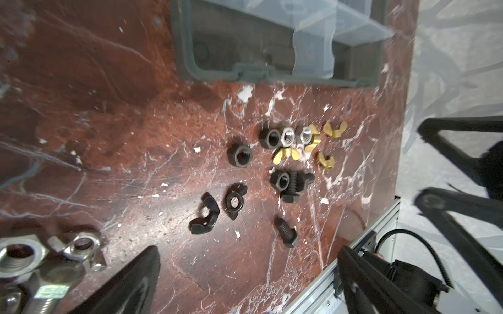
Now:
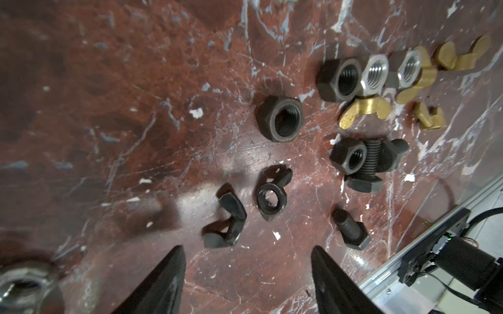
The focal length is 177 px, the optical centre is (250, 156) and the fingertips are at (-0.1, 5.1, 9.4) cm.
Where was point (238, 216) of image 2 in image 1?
[215, 210]
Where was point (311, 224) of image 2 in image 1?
[261, 228]
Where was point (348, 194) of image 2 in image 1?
[284, 208]
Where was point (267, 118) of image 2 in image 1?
[233, 154]
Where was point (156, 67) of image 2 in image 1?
[181, 127]
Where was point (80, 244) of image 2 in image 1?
[118, 222]
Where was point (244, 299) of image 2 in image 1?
[212, 290]
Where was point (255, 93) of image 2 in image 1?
[227, 141]
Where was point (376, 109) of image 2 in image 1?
[291, 154]
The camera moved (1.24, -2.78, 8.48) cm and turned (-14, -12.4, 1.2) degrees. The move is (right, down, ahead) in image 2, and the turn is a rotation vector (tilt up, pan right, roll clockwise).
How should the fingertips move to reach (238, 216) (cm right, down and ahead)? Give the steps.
Match in image 1: (215, 210)
Lens distortion: small
Without the rotation = (215, 210) rotated by (14, 12.4, -1.2) degrees = (255, 165)
Parallax in y = 165 - 216 = -51 px
Pixels from centre = 165 - 156 = 9 px
Depth = (focal length · move down - pixels from centre · move ahead) / parallax = (177 · (-2.78) - 9 · 8.48) / (-51) = (-492.06 - 76.32) / (-51) = -568.38 / (-51) = 11.1 cm
Right of the camera ≈ -0.7 cm
Down from the camera ≈ 3.5 cm
Offset = (right, down, depth) - fingertips = (-0.7, 3.5, 11.1) - (-0.1, 5.1, 9.4) = (-0.6, -1.6, 1.7) cm
Between the fingers? no
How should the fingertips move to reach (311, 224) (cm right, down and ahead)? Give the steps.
Match in image 1: (261, 228)
Lens distortion: small
Without the rotation = (261, 228) rotated by (14, 12.4, -1.2) degrees = (300, 182)
Parallax in y = 182 - 224 = -42 px
Pixels from centre = 182 - 156 = 26 px
Depth = (focal length · move down - pixels from centre · move ahead) / parallax = (177 · (-2.78) - 26 · 8.48) / (-42) = (-492.06 - 220.48) / (-42) = -712.54 / (-42) = 17.0 cm
Right of the camera ≈ 5.9 cm
Down from the camera ≈ 6.2 cm
Offset = (right, down, depth) - fingertips = (5.9, 6.2, 17.0) - (-0.1, 5.1, 9.4) = (6.0, 1.1, 7.6) cm
Between the fingers? no
